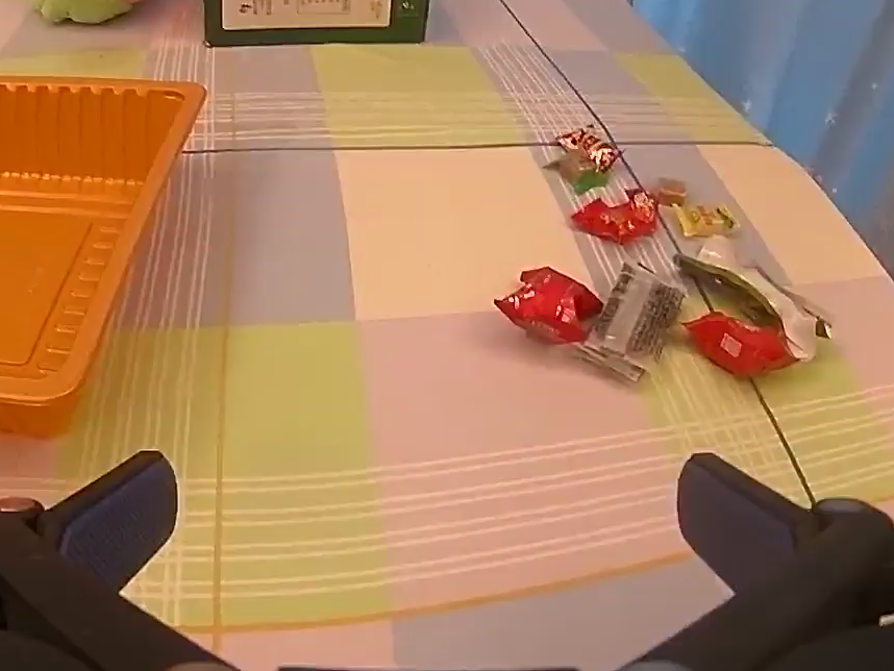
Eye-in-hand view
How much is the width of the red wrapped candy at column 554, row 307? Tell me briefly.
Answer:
1.6 inches wide.
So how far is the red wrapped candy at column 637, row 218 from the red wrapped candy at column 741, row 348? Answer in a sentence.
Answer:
They're about 5.2 inches apart.
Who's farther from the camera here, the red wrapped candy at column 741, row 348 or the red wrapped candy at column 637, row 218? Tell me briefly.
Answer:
Farther: the red wrapped candy at column 637, row 218
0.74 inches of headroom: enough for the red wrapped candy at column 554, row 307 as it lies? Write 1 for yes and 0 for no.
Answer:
0
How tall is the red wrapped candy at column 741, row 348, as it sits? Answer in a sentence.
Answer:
I'd say 1.1 inches.
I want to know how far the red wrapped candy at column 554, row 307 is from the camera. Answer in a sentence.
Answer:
It's roughly 15.9 inches from the lens.
